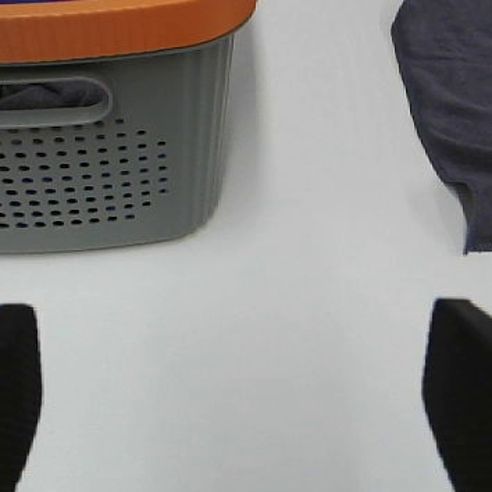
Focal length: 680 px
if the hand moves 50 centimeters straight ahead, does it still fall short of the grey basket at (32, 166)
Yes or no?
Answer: No
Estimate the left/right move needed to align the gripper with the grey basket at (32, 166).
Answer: 9.9 centimeters to the left
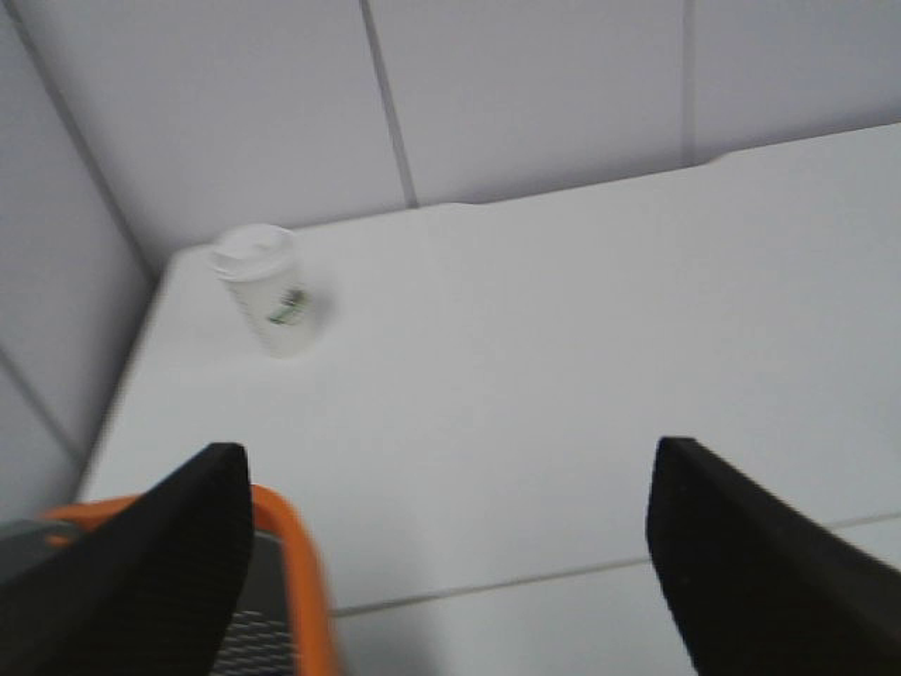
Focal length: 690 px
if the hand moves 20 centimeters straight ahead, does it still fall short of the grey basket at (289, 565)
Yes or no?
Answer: No
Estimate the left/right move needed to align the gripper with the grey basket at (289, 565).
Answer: 6.5 centimeters to the left
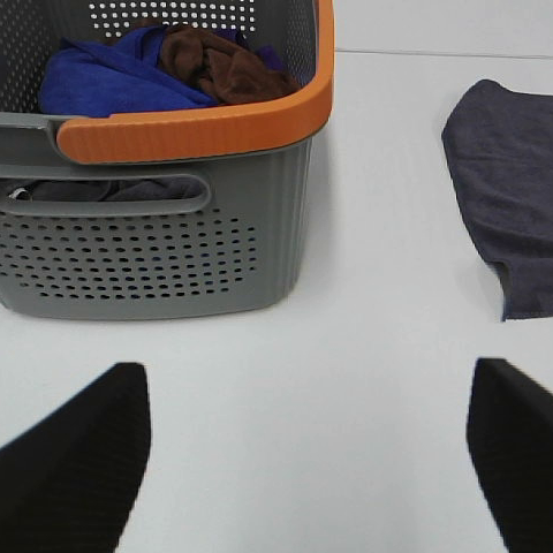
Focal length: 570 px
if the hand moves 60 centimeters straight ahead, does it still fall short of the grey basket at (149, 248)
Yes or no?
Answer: No
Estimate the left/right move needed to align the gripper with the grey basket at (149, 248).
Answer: 9.6 centimeters to the left
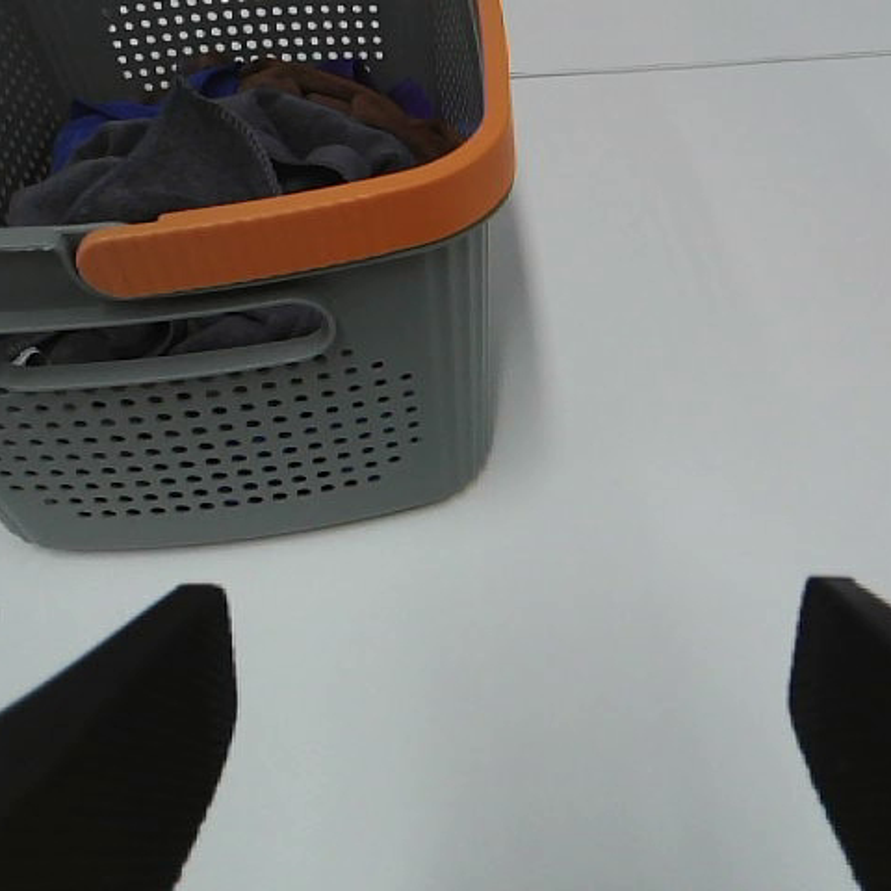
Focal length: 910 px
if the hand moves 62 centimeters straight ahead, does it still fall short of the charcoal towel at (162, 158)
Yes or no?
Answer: No
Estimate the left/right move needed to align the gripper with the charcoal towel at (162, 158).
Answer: 15.8 centimeters to the left
